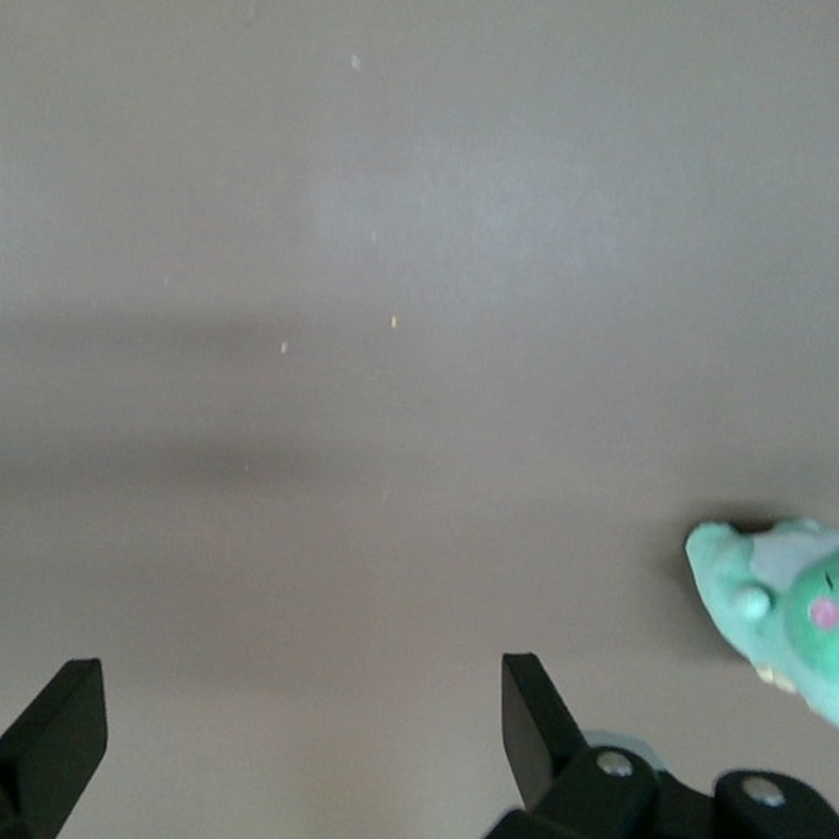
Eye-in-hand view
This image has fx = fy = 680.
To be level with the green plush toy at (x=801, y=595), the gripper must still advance 236 mm.
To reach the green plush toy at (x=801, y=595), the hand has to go right.
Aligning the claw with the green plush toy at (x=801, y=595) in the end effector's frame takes 290 mm right and 74 mm down.
